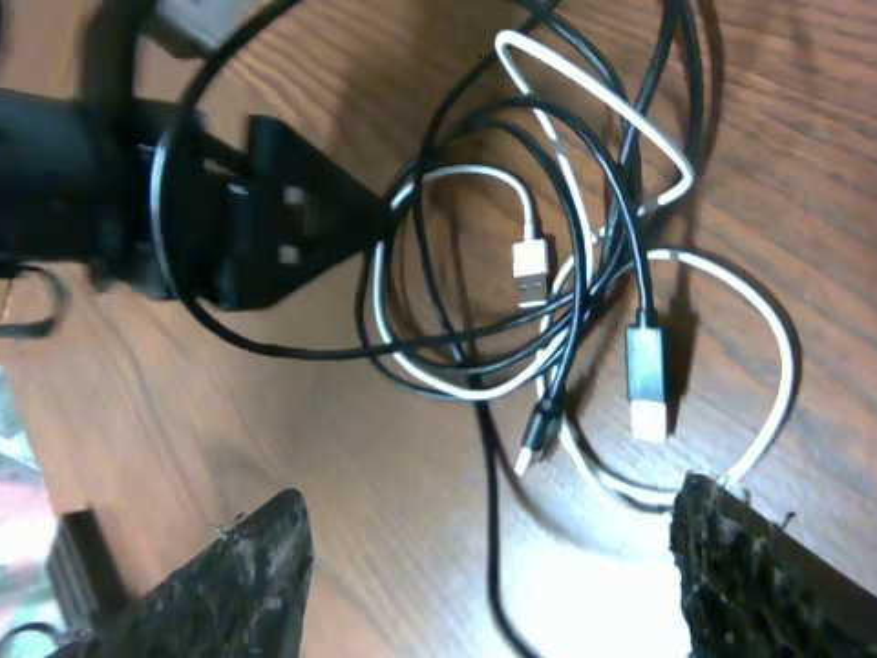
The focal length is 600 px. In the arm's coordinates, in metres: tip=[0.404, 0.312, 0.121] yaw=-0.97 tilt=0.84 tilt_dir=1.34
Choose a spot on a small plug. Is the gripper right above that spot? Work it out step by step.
Small plug: pixel (528, 253)
Where the gripper would land: (711, 480)
Offset right in the image ≈ -0.066 m
Offset up in the image ≈ 0.086 m
Image right, in the arm's axes = (cos(yaw), sin(yaw)) = (cos(-0.97), sin(-0.97)) = (0.565, -0.825)
Image up, in the arm's axes = (-sin(yaw), cos(yaw)) = (0.825, 0.565)
Move = offset right · image right + offset up · image up = -0.066 · (0.565, -0.825) + 0.086 · (0.825, 0.565) = (0.034, 0.103) m
New position = tip + move = (0.404, 0.312) + (0.034, 0.103) = (0.438, 0.415) m
Length of the move = √(0.034² + 0.103²) = 0.108 m
Lined up (within 0.02 m)? 0.108 ≥ 0.02, so no
